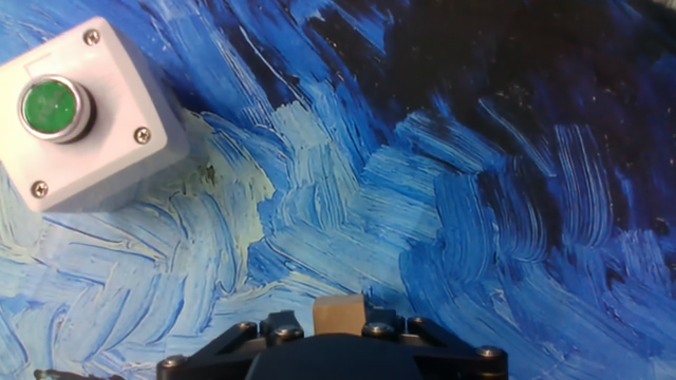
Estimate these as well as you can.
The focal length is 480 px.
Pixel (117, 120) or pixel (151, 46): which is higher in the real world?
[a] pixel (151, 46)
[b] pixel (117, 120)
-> b
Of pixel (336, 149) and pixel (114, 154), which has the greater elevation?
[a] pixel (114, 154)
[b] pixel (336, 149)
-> a
